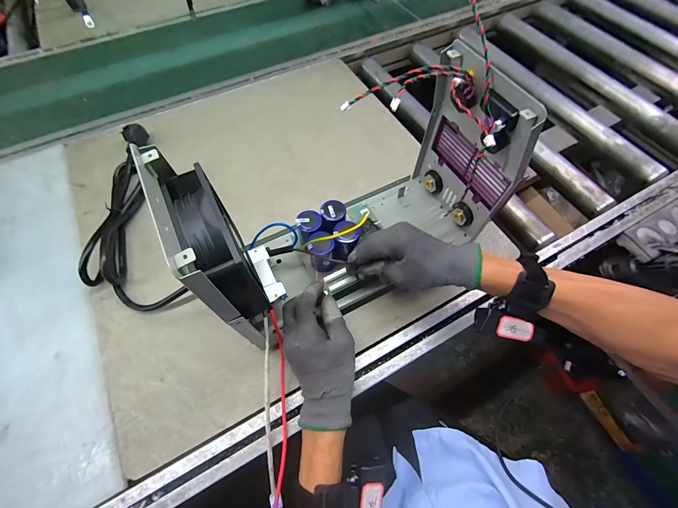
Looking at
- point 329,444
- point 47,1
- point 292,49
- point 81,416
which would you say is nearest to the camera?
point 329,444

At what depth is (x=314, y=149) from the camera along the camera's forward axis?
584 mm

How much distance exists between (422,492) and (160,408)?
13.88 inches

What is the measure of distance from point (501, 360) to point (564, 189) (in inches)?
30.20

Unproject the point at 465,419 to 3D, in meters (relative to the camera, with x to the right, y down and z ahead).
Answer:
(0.433, 0.570, 1.036)

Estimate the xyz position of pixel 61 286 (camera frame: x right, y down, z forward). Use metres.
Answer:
(-0.416, 0.049, 0.453)

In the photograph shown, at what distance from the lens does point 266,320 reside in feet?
1.20

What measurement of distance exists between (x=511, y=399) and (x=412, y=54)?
115.3 centimetres

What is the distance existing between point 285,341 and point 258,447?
133 mm

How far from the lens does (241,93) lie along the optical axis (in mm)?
653

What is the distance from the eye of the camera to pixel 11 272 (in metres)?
0.46

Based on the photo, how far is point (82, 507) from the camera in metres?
0.33

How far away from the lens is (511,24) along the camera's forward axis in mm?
846

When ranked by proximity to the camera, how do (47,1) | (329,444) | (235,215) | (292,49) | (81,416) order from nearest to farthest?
(329,444)
(81,416)
(235,215)
(292,49)
(47,1)

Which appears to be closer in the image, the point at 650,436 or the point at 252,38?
the point at 252,38

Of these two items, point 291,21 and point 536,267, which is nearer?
point 536,267

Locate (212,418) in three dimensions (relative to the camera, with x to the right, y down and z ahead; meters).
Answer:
(-0.153, 0.201, 0.367)

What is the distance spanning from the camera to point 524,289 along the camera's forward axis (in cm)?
31.6

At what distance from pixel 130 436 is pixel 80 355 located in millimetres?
138

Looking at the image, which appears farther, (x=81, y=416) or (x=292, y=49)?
(x=292, y=49)

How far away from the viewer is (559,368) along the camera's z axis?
3.347ft

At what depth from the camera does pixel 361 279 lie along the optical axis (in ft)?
1.34

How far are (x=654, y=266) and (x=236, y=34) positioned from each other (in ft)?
3.27
